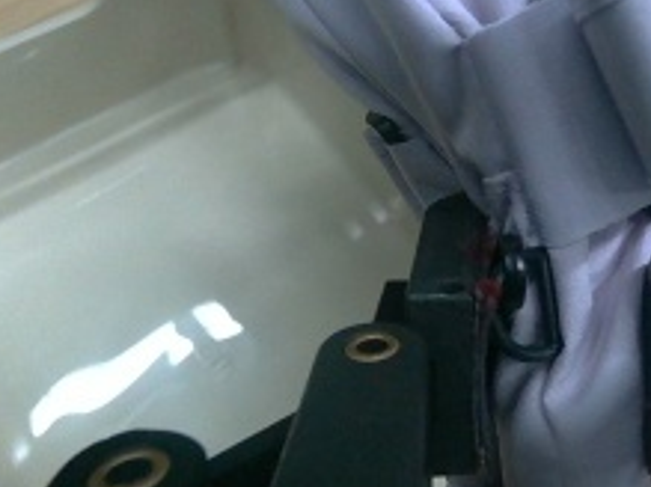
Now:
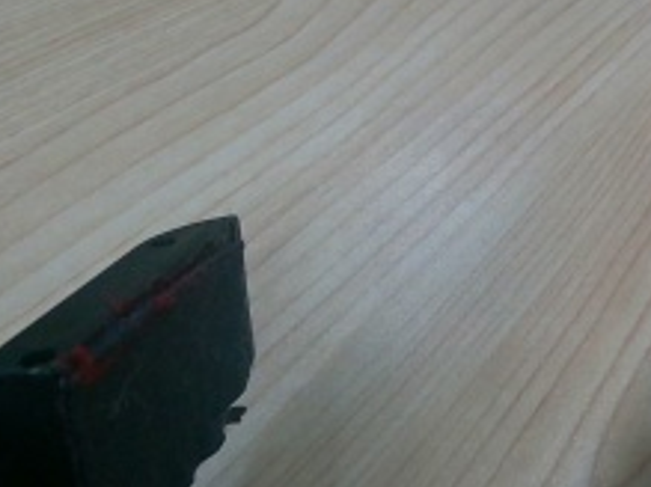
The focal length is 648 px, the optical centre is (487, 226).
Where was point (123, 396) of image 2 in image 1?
on the gripper
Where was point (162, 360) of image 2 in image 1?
on the gripper
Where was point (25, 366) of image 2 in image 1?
on the gripper
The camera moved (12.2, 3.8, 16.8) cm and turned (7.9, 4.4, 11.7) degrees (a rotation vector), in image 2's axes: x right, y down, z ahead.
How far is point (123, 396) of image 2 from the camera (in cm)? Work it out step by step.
In image 1: it moves with the camera, so can't triangulate
Depth ≈ 6.1 cm
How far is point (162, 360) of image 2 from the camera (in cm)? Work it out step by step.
In image 1: it moves with the camera, so can't triangulate
Depth ≈ 6.7 cm
